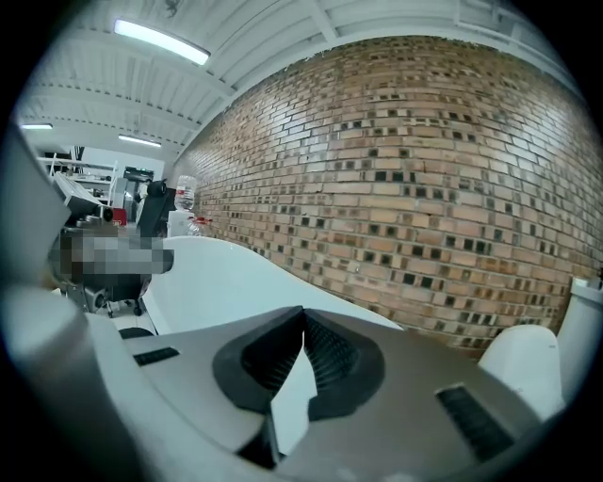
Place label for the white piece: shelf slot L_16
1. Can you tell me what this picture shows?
It is a wide-angle view past a gripper with black ridged jaws towards a white curved surface, a patterned masonry wall and a cluttered work area under a white ceiling.
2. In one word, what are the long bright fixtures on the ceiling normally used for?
Lighting
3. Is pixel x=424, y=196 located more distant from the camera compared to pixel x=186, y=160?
No.
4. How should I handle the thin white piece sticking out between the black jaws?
Hold it gently by its edges so it doesn't bend or get crushed.
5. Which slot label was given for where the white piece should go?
Shelf slot L_16
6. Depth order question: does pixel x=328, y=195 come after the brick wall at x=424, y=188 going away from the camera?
Yes.
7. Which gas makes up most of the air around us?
Nitrogen
